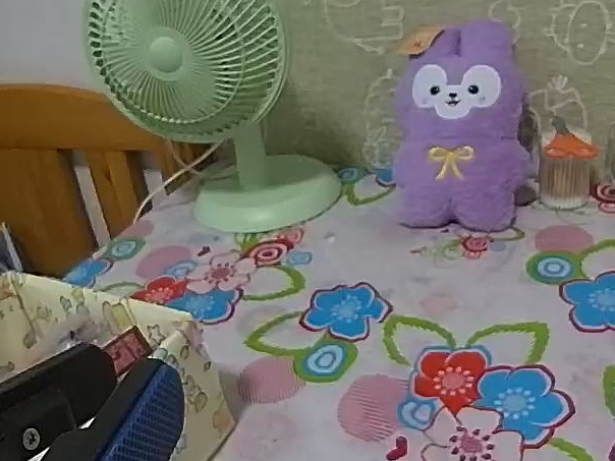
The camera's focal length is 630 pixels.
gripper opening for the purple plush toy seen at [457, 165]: 119 millimeters
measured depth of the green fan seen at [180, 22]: 521 millimeters
